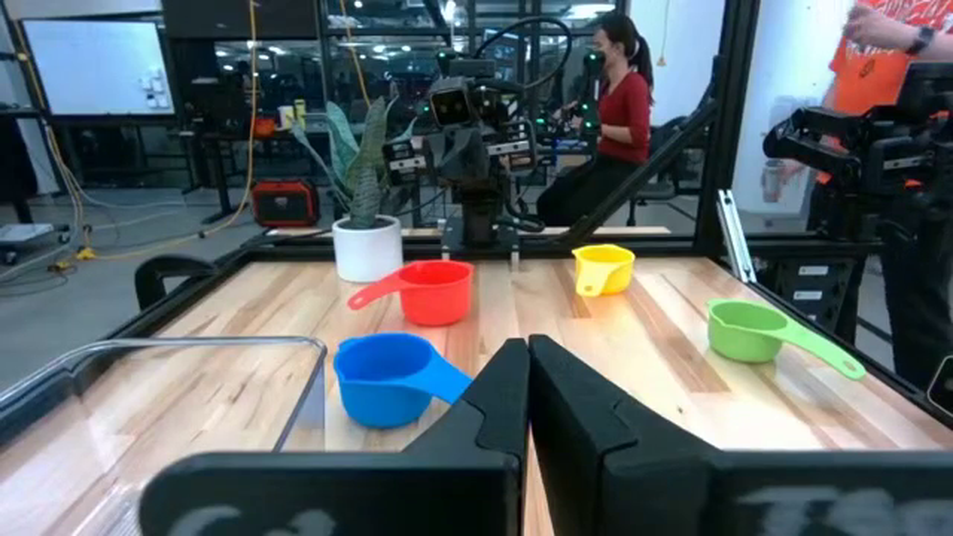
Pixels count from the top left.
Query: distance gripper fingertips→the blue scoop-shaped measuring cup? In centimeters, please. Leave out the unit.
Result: 30.4
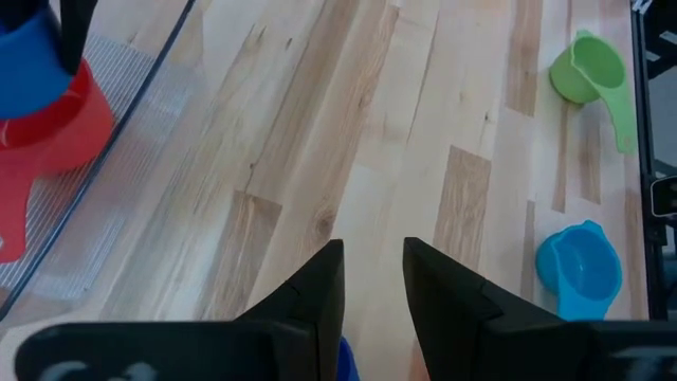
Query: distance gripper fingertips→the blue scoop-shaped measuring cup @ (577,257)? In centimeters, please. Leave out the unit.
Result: 30.3
